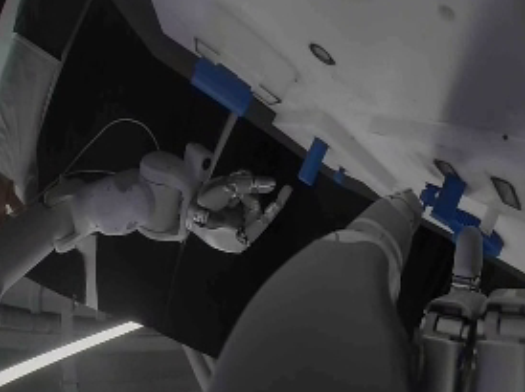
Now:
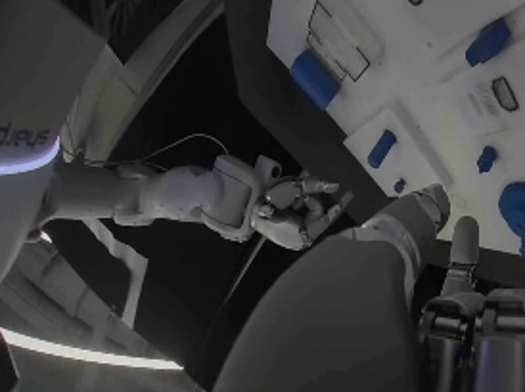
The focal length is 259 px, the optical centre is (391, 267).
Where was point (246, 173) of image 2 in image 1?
[174, 176]
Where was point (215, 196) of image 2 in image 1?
[147, 209]
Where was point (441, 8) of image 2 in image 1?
[363, 76]
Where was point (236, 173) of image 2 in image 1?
[164, 178]
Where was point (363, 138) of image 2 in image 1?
[292, 130]
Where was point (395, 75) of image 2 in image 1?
[317, 94]
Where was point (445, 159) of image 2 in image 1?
[385, 164]
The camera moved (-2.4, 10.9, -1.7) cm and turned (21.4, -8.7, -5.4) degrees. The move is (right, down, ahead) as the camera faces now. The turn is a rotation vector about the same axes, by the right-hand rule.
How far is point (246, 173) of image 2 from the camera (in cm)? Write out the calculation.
Same point in image 1: (174, 176)
Lens distortion: too large to triangulate
Depth ≈ 35.6 cm
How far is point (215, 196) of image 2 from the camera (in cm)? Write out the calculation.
Same point in image 1: (147, 209)
Lens distortion: too large to triangulate
Depth ≈ 34.3 cm
